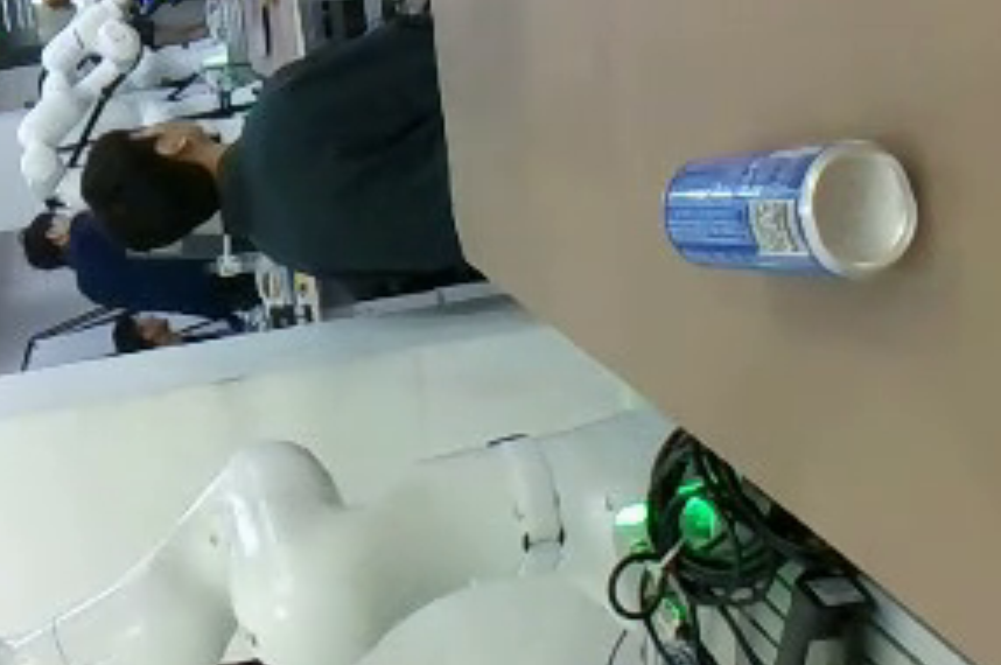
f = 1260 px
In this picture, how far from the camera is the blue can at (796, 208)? 45.2 cm.
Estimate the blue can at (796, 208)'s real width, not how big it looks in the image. 4.9 cm.
